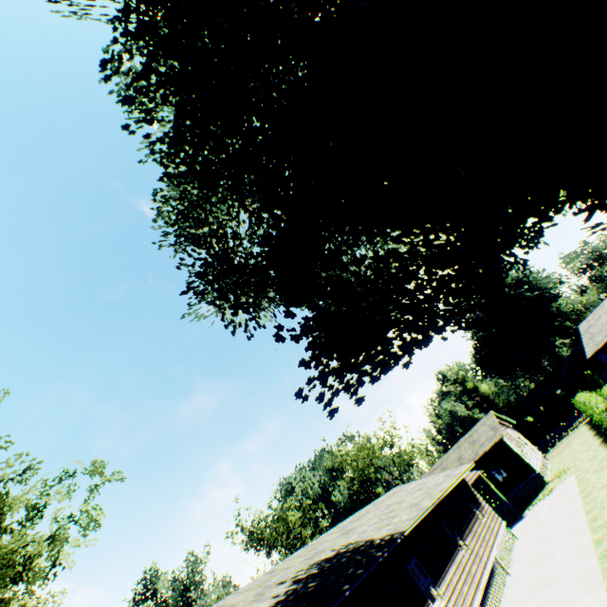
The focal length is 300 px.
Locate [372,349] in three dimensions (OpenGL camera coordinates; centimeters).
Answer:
(227, -152, -1002)

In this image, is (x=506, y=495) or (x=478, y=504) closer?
(x=478, y=504)

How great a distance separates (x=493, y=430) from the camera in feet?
96.6

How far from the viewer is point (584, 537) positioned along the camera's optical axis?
43.8ft

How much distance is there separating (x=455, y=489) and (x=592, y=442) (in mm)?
15517

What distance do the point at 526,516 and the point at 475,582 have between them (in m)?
12.5

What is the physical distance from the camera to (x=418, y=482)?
23250 millimetres

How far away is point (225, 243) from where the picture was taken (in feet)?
42.1

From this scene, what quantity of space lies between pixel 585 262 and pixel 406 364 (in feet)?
327

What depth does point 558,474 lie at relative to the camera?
2542cm

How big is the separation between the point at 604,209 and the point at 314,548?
17.4 metres

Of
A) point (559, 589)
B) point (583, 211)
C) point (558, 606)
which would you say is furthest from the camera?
point (559, 589)

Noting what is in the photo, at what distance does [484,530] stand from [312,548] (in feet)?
35.8

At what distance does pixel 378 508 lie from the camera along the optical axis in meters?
18.6

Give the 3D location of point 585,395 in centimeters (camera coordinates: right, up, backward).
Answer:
(2817, -914, -3030)

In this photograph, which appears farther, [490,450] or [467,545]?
[490,450]

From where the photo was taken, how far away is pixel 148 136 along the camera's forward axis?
11.5 meters

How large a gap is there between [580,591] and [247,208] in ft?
69.0

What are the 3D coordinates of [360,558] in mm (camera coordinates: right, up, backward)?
(1991, -8836, -10531)

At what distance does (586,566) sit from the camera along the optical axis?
11.4 metres

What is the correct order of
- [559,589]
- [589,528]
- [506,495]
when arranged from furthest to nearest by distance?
[506,495] → [589,528] → [559,589]

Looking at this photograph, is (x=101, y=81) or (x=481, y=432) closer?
(x=101, y=81)

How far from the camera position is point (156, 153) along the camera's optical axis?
11.4 m
